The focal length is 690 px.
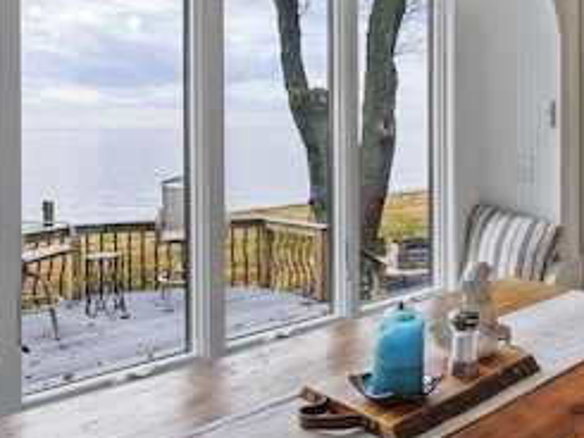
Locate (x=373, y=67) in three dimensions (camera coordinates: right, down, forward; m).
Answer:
(0.34, -0.63, 2.83)

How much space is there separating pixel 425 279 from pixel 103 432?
76.0 inches

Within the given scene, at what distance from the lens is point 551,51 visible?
2905 mm

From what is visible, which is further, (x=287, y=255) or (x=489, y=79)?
(x=489, y=79)

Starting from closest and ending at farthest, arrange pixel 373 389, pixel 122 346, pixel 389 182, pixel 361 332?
pixel 373 389 < pixel 361 332 < pixel 122 346 < pixel 389 182

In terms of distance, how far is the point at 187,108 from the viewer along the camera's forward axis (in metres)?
2.36

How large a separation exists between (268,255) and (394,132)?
77cm

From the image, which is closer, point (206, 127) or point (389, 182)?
point (206, 127)

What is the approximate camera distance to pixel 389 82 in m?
2.88

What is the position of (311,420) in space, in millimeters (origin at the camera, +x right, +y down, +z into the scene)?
(52, 379, 1419)

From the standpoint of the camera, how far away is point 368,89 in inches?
111

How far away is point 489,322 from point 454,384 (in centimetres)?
23

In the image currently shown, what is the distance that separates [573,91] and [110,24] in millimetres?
1977

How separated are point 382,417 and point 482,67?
2.23m

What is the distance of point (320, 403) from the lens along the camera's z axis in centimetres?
147

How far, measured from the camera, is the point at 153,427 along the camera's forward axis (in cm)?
152

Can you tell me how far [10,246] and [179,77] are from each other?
2.28ft

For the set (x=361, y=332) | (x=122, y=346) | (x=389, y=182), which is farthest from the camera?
(x=389, y=182)

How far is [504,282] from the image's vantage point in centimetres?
248

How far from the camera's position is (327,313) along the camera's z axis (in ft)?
9.18

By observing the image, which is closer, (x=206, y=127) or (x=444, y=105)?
(x=206, y=127)

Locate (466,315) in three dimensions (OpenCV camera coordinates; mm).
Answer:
(399, 216, 1560)

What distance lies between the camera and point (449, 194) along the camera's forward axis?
314cm
